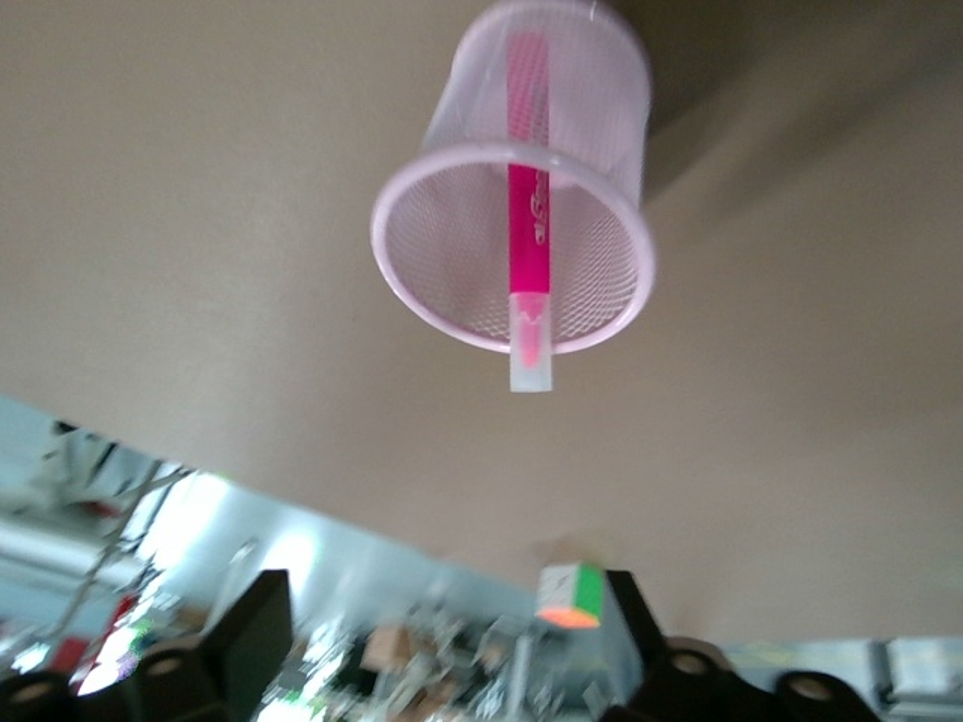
Looking through the gripper camera, what's the vertical distance between the gripper's aim line and the pale pink cup at (455, 241)?
(a) down 10.3 cm
(b) up 10.3 cm
Answer:
(b) up 10.3 cm
Tell me how far into the scene the pale pink cup at (455, 241) sits, measured from the camera.
(a) 21.2 cm
(b) 11.9 cm
Answer:
(a) 21.2 cm
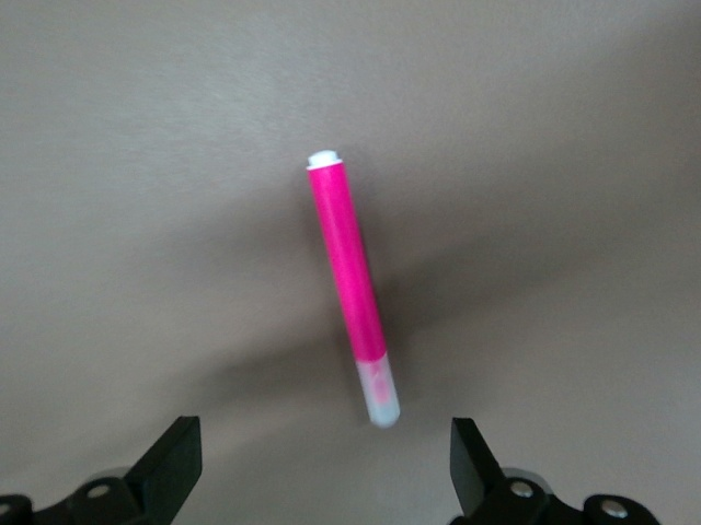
Looking through the gripper camera, what's the vertical distance between the gripper's aim line and the pink marker at (352, 284)?
(a) down 5.3 cm
(b) up 5.3 cm
Answer:
(b) up 5.3 cm
Tell me how far into the scene the pink marker at (352, 284) sits, measured from the camera.
(a) 17.8 cm
(b) 37.1 cm
Answer:
(a) 17.8 cm
